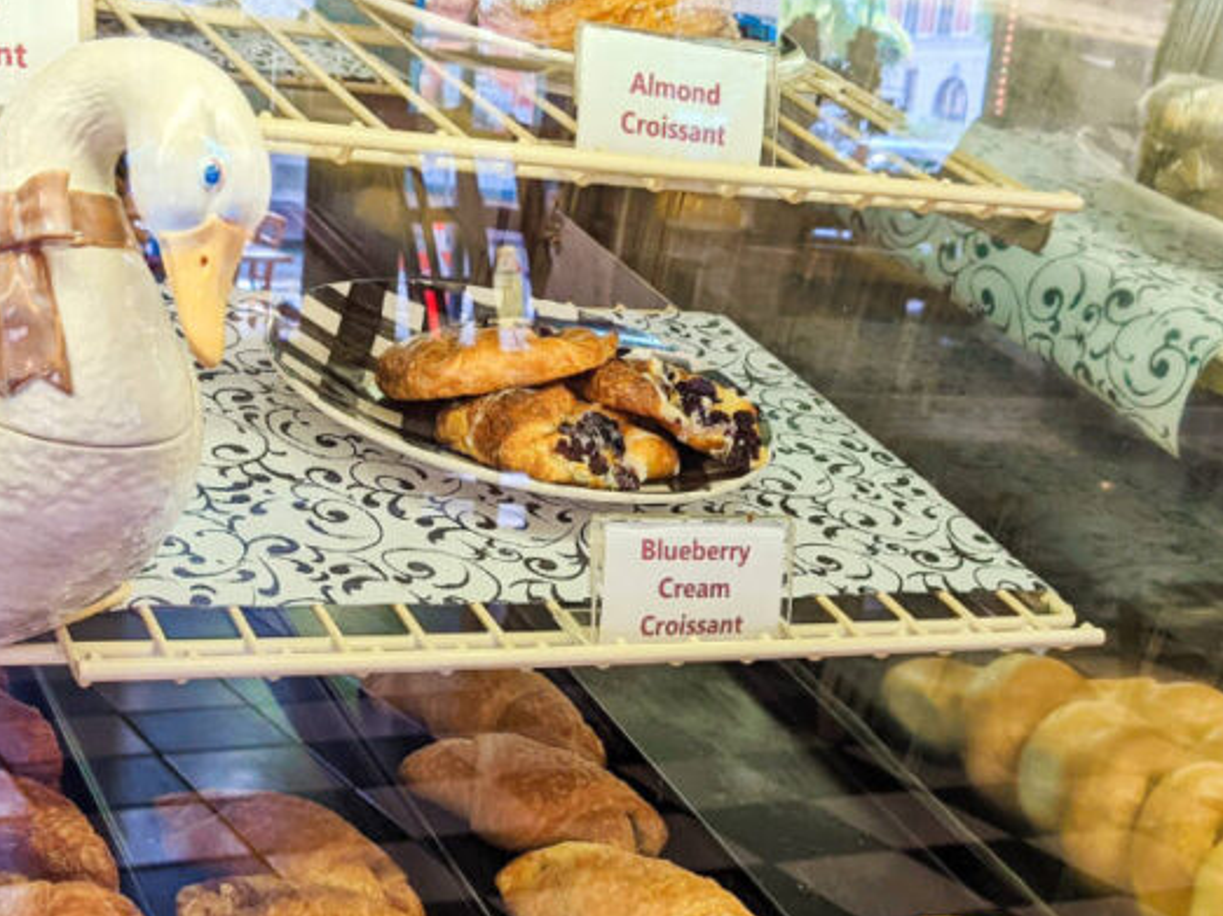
Query: At what distance from the camera does the round plate seen at (411, 429) appear? Round it.
Result: about 1.2 metres
